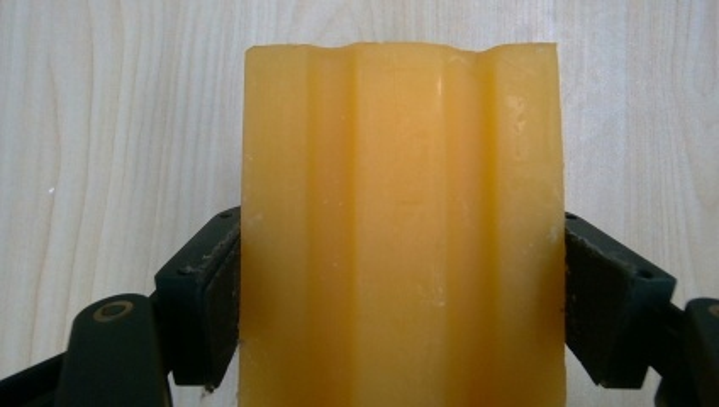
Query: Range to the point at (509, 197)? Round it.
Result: 7 centimeters
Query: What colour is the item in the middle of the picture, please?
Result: Yellow-orange
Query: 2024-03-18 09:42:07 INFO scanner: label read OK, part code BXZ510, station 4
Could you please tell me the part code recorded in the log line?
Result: BXZ510
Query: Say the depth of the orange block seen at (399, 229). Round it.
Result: 7 centimeters
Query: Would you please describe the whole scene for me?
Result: A yellow-orange block with grooves running along its length sits between two black gripper fingers, one on each side. Behind it is a pale surface with a wood-grain pattern. The lower end of the block runs out of the frame.
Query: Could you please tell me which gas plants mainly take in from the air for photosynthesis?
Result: Carbon dioxide
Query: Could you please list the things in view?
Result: Grooved block, two gripper fingers, wood-grain surface
